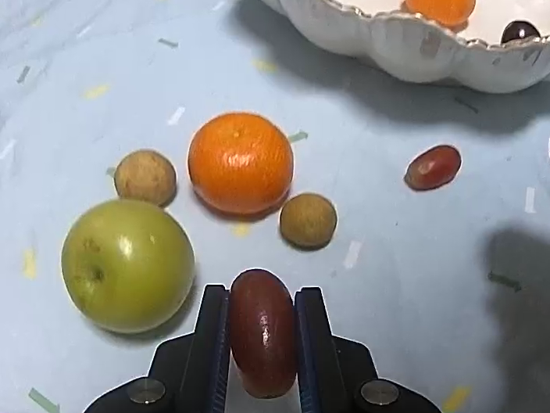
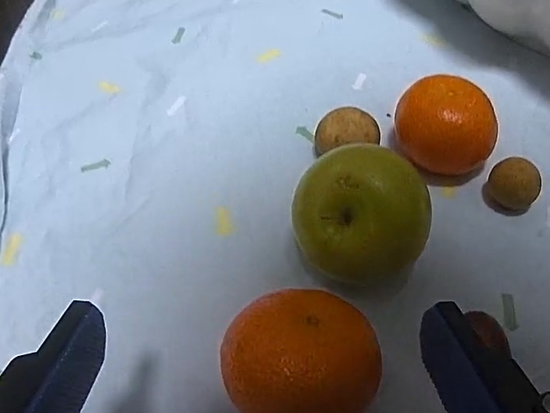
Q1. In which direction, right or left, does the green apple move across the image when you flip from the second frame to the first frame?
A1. left

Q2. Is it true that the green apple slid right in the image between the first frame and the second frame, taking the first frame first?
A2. yes

